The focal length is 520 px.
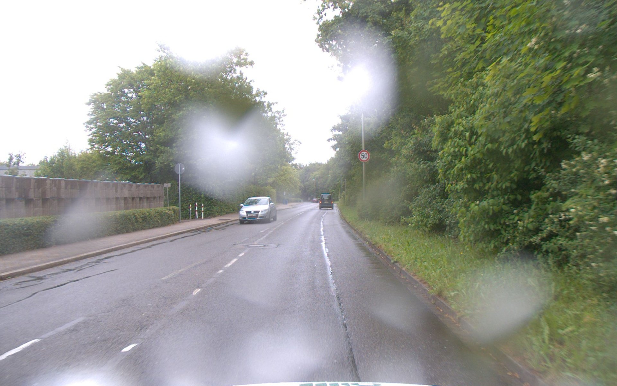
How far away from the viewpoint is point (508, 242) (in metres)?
8.44

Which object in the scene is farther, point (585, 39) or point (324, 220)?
point (324, 220)

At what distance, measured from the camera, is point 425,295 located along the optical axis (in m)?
8.07

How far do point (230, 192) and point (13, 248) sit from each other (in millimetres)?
29259

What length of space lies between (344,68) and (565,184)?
29.7 feet

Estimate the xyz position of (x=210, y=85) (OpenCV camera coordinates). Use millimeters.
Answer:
(-7000, -6742, 35155)

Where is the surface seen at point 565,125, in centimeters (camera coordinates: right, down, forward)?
(327, -79, 674)

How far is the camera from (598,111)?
6015 millimetres

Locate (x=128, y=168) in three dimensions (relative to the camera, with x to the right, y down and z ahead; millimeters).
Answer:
(-14419, -1559, 40413)

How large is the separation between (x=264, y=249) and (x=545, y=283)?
29.0 ft

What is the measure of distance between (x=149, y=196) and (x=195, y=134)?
31.0ft

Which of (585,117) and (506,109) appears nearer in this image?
(585,117)

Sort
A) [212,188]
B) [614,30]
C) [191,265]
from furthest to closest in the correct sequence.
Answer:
1. [212,188]
2. [191,265]
3. [614,30]

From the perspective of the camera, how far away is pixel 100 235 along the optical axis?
19002mm

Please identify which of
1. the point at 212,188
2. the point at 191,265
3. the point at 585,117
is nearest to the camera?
the point at 585,117

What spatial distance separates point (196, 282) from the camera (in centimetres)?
894

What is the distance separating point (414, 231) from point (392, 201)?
294 centimetres

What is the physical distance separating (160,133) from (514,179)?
3097 cm

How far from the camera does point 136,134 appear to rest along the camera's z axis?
38542 mm

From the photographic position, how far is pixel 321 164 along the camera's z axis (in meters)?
26.6

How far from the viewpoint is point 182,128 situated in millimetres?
35705

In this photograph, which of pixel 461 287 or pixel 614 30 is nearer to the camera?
pixel 614 30

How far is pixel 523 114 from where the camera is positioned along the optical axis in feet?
22.3
